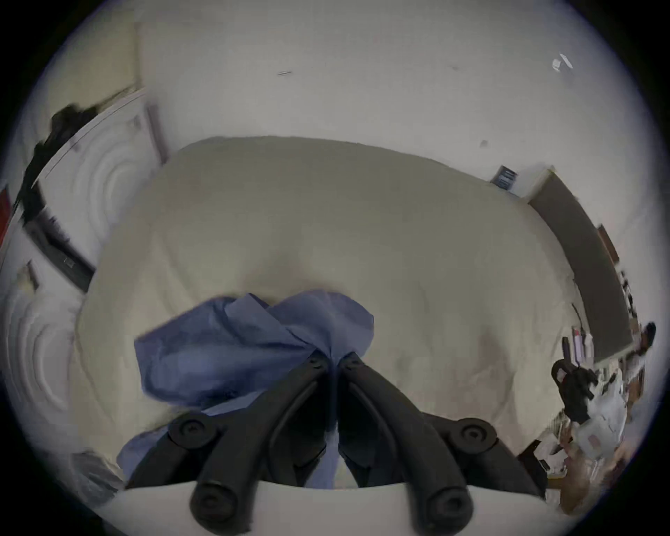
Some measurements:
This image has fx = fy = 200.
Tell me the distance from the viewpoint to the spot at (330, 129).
Its depth is about 71.6 centimetres.
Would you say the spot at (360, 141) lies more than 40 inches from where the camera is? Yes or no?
No.
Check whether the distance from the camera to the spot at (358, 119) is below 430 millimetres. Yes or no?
No.
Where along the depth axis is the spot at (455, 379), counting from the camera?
29.3 centimetres from the camera.
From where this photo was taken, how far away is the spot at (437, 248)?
Its depth is about 44.8 centimetres.
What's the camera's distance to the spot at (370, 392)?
I'd estimate 7.0 centimetres.
